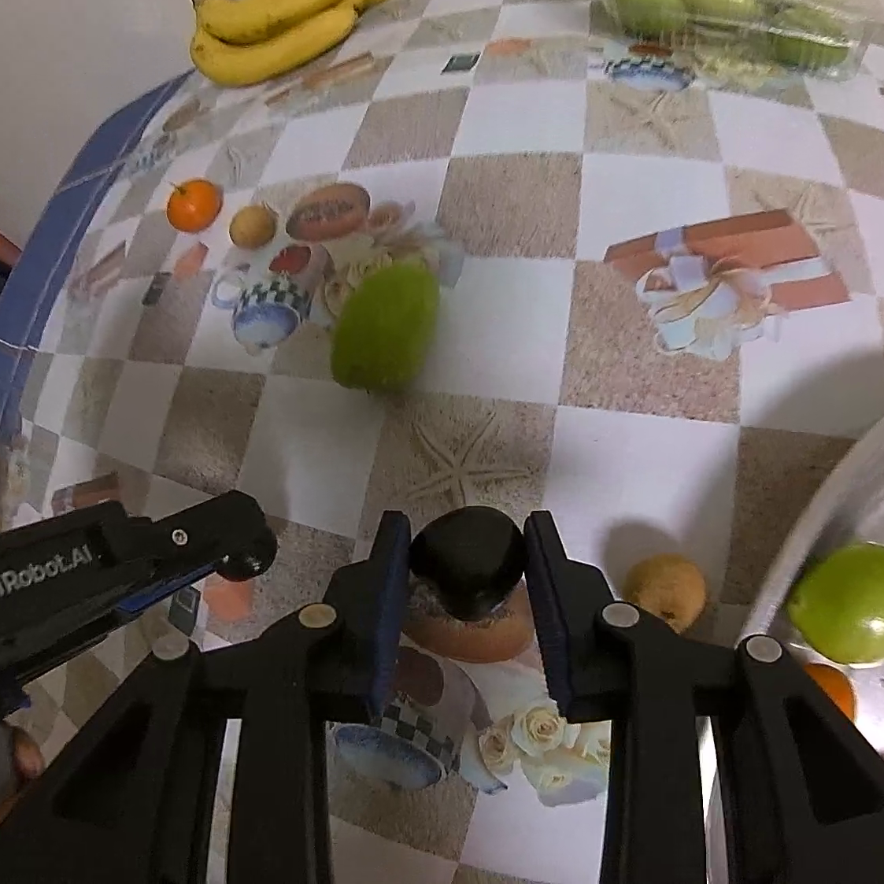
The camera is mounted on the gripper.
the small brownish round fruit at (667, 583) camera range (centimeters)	12.3
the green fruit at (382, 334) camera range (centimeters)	16.5
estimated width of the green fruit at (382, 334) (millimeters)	34
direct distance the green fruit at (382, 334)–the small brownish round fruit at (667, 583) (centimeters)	12.2
